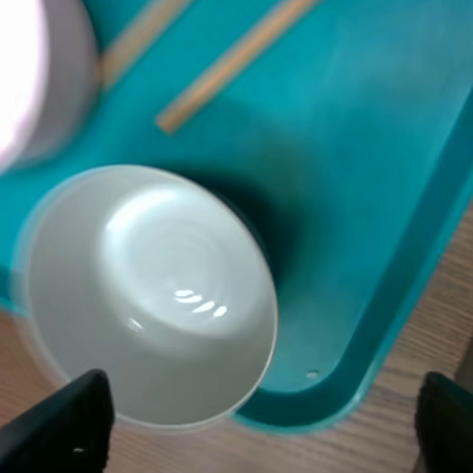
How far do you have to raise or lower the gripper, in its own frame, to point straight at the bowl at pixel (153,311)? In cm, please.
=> 5.7 centimetres down.
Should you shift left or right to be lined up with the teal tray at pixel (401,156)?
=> Right.
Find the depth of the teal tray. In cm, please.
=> 18.8 centimetres.
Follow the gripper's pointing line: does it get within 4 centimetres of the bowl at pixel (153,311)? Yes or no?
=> No.
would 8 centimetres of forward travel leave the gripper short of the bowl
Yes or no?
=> Yes.
